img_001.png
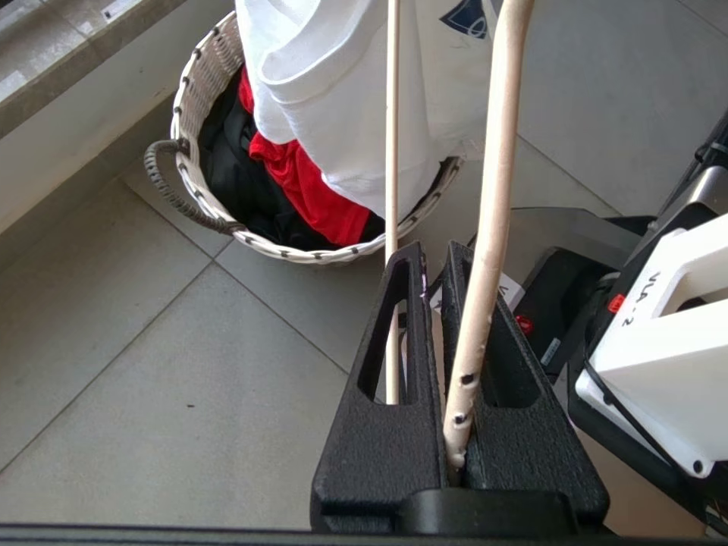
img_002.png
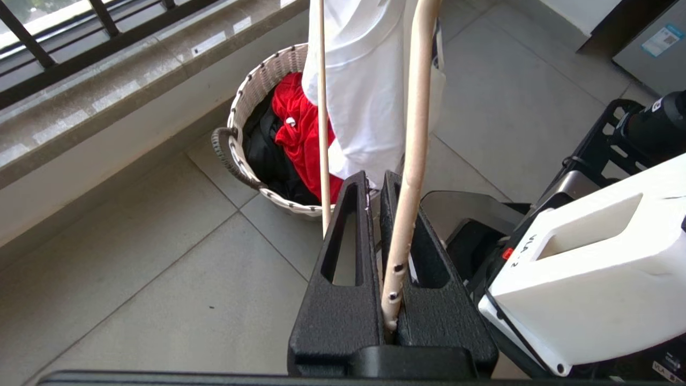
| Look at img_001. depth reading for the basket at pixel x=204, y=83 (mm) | 649 |
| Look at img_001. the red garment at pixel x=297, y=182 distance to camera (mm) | 607 |
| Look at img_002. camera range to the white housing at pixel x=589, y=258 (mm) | 326 |
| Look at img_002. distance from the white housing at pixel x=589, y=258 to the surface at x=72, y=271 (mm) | 1023 |
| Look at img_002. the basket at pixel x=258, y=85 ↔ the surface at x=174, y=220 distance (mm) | 432 |
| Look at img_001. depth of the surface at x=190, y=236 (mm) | 913 |
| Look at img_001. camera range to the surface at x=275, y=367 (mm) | 860 |
